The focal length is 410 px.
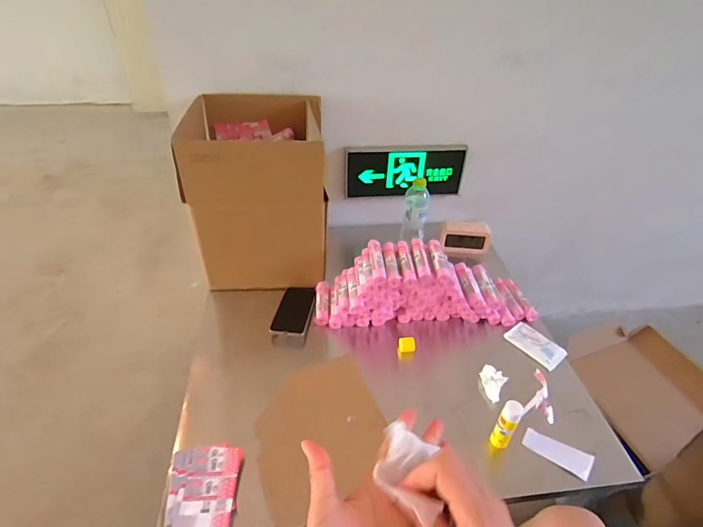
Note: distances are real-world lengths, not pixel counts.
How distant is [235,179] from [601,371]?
1501 mm

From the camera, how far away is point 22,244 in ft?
6.584

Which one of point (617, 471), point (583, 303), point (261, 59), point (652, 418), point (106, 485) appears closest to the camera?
point (617, 471)

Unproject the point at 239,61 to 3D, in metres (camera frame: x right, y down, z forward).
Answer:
(-0.269, -0.485, 0.978)

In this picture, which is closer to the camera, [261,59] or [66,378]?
[261,59]

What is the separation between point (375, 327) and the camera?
992 millimetres

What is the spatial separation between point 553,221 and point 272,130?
1553 millimetres

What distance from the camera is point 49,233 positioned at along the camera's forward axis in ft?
6.862

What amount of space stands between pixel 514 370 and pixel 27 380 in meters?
1.578

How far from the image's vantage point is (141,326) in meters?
1.537

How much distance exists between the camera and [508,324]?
0.984 metres

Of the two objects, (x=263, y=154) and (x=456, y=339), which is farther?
(x=456, y=339)

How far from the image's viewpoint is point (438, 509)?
290mm

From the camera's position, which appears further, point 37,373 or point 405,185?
point 37,373

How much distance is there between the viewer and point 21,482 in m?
1.200

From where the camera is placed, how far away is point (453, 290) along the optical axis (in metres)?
0.921

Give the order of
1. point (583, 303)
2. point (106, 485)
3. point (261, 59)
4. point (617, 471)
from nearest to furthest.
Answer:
point (617, 471)
point (261, 59)
point (106, 485)
point (583, 303)

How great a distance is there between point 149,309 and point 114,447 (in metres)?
0.544

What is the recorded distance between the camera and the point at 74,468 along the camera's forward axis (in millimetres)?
1136

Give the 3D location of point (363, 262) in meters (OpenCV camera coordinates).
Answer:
(0.027, -0.003, 0.927)

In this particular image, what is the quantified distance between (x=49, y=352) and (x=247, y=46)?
1.329m

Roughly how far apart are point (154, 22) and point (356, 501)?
1064mm

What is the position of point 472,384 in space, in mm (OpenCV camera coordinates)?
(251, 250, 844)
